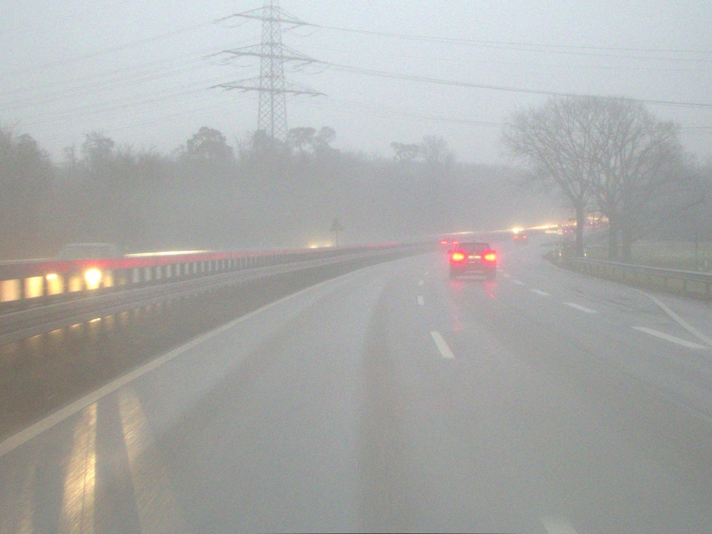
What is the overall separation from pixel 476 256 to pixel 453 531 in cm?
5321

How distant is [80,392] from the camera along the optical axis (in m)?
15.0

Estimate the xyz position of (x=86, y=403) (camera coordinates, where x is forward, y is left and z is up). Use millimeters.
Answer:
(13971, 2456, -1242)

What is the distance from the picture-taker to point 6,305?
1718 centimetres

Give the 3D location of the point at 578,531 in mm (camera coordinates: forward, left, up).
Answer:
(8046, -1177, -1389)

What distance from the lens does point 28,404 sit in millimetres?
13827

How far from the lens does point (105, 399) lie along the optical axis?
14.7 meters

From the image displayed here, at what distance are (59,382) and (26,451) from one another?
14.3ft

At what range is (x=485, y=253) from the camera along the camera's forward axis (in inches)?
2405

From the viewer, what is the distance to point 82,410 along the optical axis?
13749mm

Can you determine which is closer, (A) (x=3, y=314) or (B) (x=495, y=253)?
(A) (x=3, y=314)

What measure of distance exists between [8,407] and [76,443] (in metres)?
1.95

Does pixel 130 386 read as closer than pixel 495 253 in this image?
Yes

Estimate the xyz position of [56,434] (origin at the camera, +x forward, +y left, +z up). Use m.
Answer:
(12.01, 2.35, -1.30)

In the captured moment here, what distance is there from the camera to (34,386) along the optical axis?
591 inches

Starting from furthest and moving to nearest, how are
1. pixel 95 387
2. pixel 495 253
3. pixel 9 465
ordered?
1. pixel 495 253
2. pixel 95 387
3. pixel 9 465

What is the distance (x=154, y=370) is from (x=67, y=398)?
10.5 feet

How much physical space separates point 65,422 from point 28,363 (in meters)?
5.17

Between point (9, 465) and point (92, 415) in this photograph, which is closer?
point (9, 465)

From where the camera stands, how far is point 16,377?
16.5 m

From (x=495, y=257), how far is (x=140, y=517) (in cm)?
5319

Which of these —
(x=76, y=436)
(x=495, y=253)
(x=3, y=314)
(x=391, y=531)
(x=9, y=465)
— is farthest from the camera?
(x=495, y=253)

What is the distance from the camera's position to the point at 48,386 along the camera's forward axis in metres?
15.3
